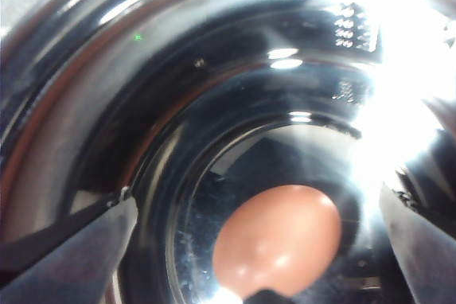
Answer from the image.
Operator: To aim at the brown egg, where should the TCP go, across and up or down?
Robot: To line the gripper up with the brown egg, it should move 0.3 inches to the right and 0.6 inches down.
